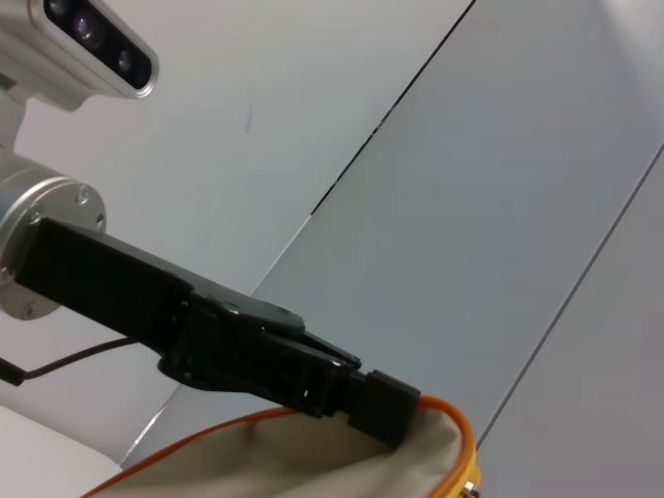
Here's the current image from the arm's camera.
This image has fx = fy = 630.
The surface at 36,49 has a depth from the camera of 22.9 cm.
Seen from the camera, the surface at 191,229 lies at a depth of 79.7 cm.
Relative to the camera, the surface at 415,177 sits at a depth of 82.2 cm.
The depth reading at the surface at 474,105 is 84.8 cm.
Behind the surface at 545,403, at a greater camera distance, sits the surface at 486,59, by 33.3 cm.
